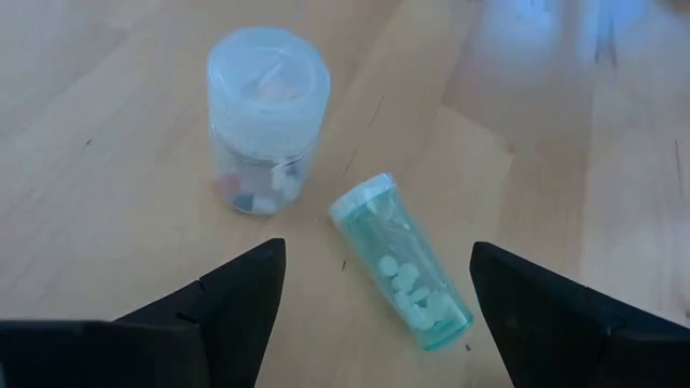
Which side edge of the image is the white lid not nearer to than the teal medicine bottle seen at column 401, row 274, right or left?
Right.

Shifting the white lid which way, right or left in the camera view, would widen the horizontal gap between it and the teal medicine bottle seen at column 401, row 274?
Left.

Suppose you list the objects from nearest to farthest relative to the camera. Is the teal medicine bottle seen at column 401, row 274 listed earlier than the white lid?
No.

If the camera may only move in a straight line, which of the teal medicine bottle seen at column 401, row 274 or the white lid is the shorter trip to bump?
The white lid.

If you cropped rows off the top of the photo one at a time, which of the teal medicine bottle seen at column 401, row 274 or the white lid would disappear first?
The white lid.

